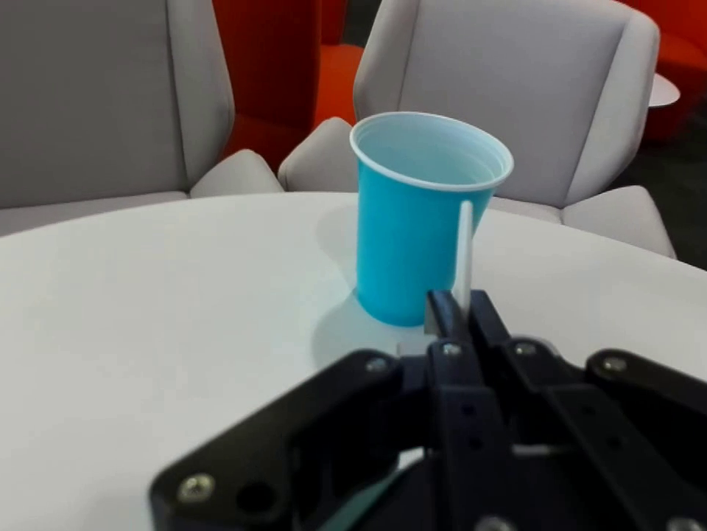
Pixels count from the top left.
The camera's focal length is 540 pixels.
Checking: how far is the point at (473, 35) from the point at (214, 498)? Give it in millimetres. Format: JSON
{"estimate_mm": 1132}
Looking at this photo, is the point at (146, 176) farther from the camera than the point at (214, 498)? Format: JSON
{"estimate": true}
camera distance: the point at (156, 42) less than the point at (638, 437)? Format: JSON
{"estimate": false}
Depth estimate for the point at (473, 35), please. Give it in millimetres. Format: JSON
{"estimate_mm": 1070}
